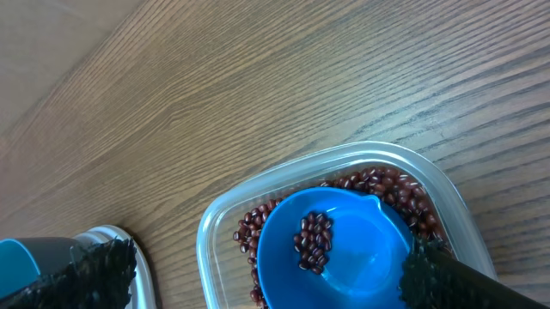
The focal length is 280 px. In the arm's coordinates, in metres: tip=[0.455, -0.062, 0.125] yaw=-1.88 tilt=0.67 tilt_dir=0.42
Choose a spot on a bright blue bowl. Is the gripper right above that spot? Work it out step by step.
Bright blue bowl: at (356, 283)
Spot straight below the gripper: (344, 213)
Gap right in the image ≈ 0.008 m
Gap up in the image ≈ -0.045 m
Image right, in the arm's axes = (cos(yaw), sin(yaw)) = (cos(-1.88), sin(-1.88)) = (-0.304, -0.953)
Image up, in the arm's axes = (-sin(yaw), cos(yaw)) = (0.953, -0.304)
Move = gap right × image right + gap up × image up = 0.008 × (-0.304, -0.953) + (-0.045) × (0.953, -0.304) = (-0.045, 0.006) m
Target = tip + move = (0.455, -0.062) + (-0.045, 0.006) = (0.410, -0.056) m
Length of the move = √((-0.045)² + 0.006²) = 0.045 m
Lined up (within 0.02 m)? 0.045 ≥ 0.02, so no
